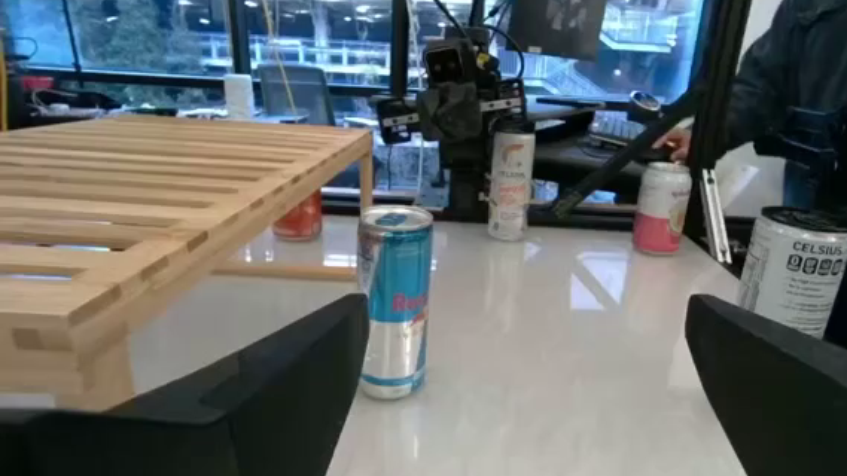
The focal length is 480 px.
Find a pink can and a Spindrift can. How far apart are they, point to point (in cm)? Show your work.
Pink can: pixel (666, 179), depth: about 65.0 cm
Spindrift can: pixel (514, 142), depth: about 64.4 cm
Offset across the image: about 21.1 cm
Depth offset = 65.0 - 64.4 = 0.6 cm
Total distance = sqrt(offset across the image^2 + depth offset^2) = sqrt(21.1^2 + 0.6^2) = 21.1 cm
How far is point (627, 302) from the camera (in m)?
0.533
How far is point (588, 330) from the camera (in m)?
0.472
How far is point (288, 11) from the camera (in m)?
2.956
